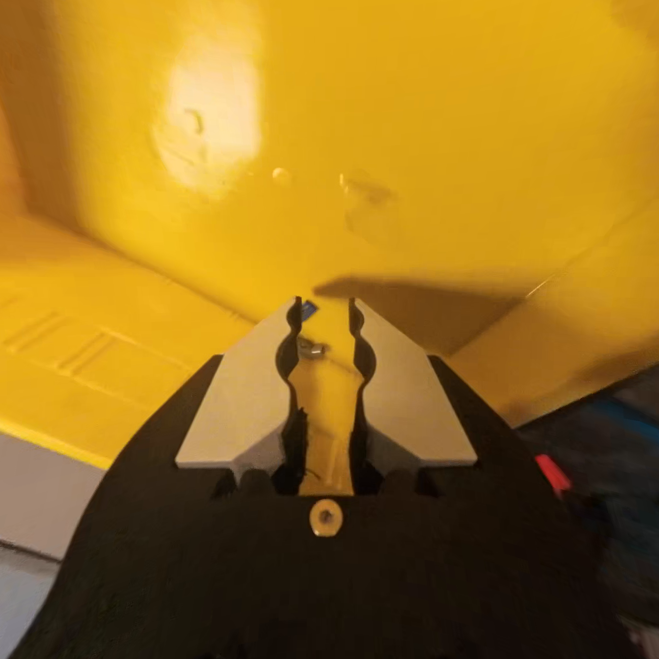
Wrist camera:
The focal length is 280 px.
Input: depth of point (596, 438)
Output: ~115.7 cm
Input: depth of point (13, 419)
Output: ~10.9 cm
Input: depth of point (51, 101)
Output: ~12.4 cm
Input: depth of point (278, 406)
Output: ~7.6 cm
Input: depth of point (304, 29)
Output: ~9.5 cm
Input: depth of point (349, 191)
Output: ~12.5 cm
